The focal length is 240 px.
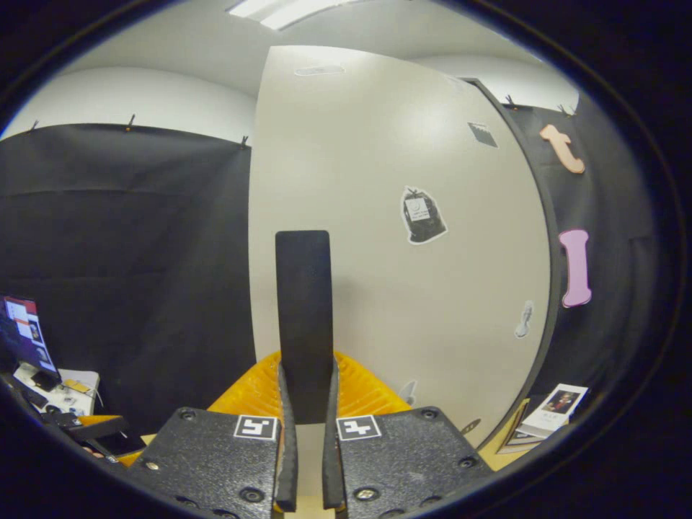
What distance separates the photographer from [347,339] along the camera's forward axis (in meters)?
0.14

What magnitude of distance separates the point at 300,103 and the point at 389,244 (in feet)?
0.54

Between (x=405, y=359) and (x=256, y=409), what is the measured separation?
9.6 cm

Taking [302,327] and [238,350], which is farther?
[238,350]

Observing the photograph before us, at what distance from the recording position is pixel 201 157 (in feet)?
2.41

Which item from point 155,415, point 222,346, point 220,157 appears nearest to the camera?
point 155,415

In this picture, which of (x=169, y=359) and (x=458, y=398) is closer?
(x=458, y=398)

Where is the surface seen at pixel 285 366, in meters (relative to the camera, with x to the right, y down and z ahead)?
(-0.029, 0.063, 0.104)

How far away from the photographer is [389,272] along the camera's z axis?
0.14m

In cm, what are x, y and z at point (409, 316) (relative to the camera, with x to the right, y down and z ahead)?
(3.9, 3.8, 13.2)

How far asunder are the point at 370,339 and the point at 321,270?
62 mm

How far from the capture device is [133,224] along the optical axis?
0.47 metres

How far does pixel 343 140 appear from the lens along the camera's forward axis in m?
0.15

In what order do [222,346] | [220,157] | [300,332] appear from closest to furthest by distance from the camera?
[300,332] → [222,346] → [220,157]

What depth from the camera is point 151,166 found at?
55.0cm

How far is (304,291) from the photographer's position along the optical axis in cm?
10.9

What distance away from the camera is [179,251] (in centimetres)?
55.9

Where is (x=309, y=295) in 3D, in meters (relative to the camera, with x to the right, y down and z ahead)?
(-0.017, 0.020, 0.109)

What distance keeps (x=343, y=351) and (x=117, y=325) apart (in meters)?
0.62

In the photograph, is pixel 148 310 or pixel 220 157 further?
pixel 220 157

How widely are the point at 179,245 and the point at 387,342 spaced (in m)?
0.69

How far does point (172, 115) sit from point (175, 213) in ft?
3.05

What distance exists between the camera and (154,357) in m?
0.40
